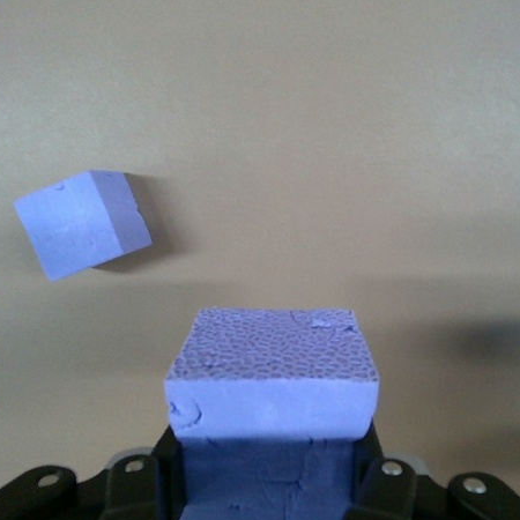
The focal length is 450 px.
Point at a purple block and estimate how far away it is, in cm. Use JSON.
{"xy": [82, 221], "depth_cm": 30.0}
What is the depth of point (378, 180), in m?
0.351
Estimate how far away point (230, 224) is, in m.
0.358
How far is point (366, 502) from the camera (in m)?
0.098
